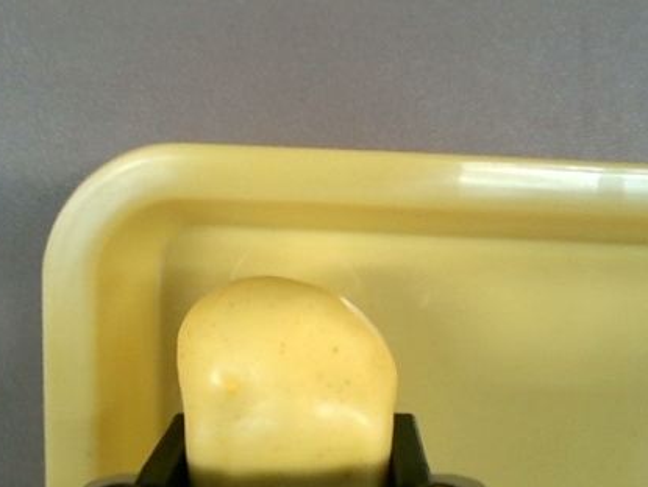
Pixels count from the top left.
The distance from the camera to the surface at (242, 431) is 4.7 inches.
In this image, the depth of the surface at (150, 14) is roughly 7.4 inches.
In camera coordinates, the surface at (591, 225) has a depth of 6.9 inches.
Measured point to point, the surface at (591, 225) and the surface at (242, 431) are 4.6 inches apart.
